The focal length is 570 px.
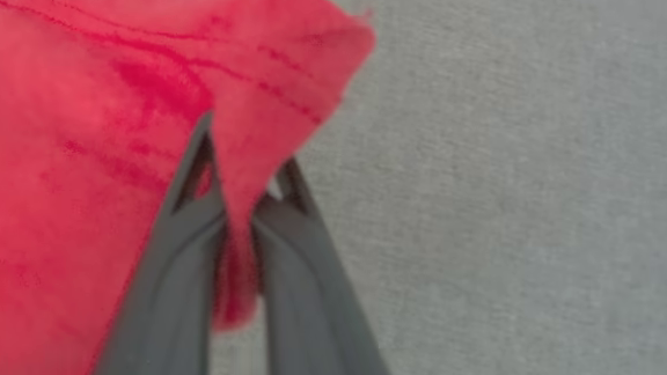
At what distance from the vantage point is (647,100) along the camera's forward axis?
1.028ft

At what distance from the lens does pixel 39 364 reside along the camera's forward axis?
195 millimetres

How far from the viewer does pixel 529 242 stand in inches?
10.92

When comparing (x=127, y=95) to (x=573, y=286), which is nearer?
(x=127, y=95)

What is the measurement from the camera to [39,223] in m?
0.200

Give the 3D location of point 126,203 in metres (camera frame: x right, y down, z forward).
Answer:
(-0.079, 0.007, 0.210)

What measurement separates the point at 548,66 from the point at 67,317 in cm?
24.6

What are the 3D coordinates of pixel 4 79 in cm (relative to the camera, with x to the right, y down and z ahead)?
(-12.8, -4.1, 19.8)

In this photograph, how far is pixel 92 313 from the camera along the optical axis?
20.1 cm

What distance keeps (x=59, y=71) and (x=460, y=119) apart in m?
0.177

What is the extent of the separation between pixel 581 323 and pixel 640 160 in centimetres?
8.7

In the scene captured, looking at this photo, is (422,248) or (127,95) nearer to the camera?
(127,95)

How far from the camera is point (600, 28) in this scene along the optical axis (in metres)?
0.310

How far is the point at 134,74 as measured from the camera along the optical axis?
0.205 metres

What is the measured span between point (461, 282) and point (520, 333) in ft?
0.114

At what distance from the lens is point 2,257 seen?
0.195 meters

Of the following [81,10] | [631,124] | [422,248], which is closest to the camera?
[81,10]

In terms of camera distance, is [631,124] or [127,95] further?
[631,124]

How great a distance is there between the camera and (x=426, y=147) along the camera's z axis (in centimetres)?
26.4

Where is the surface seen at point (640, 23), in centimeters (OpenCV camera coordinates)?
(16.2, -8.8, 32.0)

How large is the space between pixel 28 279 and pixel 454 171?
182 mm

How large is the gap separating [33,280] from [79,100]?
0.069 meters

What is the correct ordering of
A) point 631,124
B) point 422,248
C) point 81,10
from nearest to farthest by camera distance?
point 81,10 → point 422,248 → point 631,124
